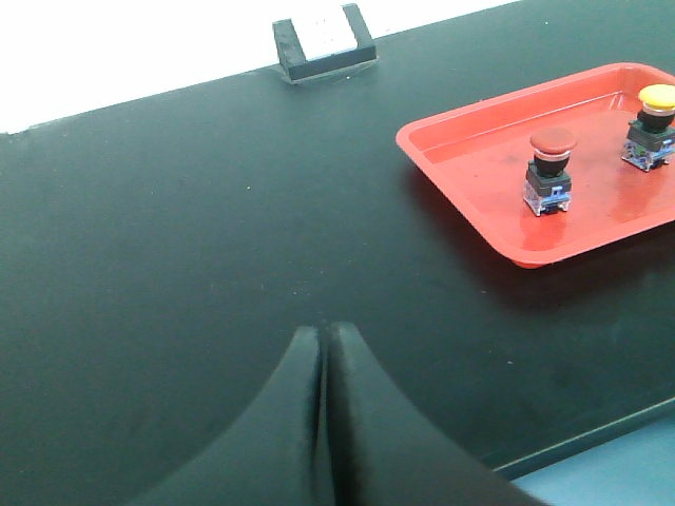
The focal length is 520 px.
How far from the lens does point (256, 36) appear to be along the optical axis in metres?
0.863

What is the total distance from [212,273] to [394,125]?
1.036 feet

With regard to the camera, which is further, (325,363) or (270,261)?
(270,261)

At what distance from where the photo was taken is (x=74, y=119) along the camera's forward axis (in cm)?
82.9

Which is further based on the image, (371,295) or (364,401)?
(371,295)

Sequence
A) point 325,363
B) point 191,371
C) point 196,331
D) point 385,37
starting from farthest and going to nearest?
point 385,37
point 196,331
point 191,371
point 325,363

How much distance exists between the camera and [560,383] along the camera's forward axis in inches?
14.22

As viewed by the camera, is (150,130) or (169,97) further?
(169,97)

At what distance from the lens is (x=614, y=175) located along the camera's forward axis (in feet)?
1.712

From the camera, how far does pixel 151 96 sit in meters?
0.859

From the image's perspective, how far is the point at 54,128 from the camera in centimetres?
81.4

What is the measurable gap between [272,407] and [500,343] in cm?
34.6

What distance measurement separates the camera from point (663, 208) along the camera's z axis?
47.6cm

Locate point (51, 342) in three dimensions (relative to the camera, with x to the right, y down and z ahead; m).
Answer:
(-0.240, 0.099, 0.461)

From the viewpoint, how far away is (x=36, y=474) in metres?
0.365

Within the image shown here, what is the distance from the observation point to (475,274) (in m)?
0.449

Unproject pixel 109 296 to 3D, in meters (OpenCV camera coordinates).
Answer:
(-0.204, 0.064, 0.496)

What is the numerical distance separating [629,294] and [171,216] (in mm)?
449

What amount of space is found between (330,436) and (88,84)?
0.854 meters

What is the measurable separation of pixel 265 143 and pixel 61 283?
0.296 meters

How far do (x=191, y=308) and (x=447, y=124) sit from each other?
353 millimetres

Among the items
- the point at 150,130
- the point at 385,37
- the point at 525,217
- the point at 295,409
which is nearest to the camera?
the point at 295,409

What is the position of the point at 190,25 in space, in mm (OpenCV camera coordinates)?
(-211, -319, 823)
